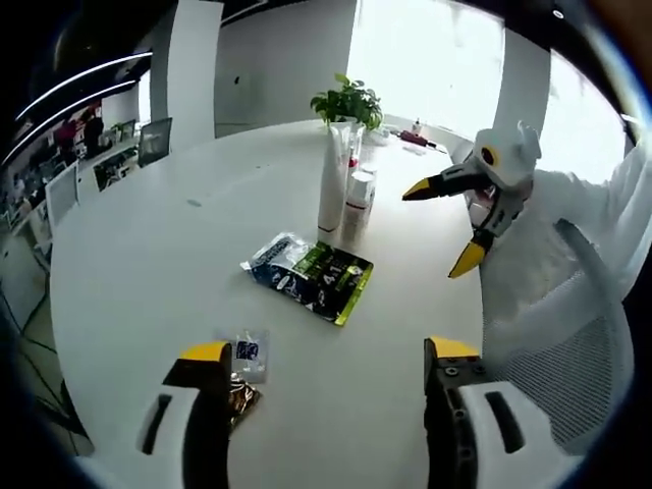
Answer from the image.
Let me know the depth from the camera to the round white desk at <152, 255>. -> Close to 0.276 m.
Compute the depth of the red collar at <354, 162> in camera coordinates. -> 0.305 m, roughly.
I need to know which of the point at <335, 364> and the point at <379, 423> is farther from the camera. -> The point at <335, 364>.
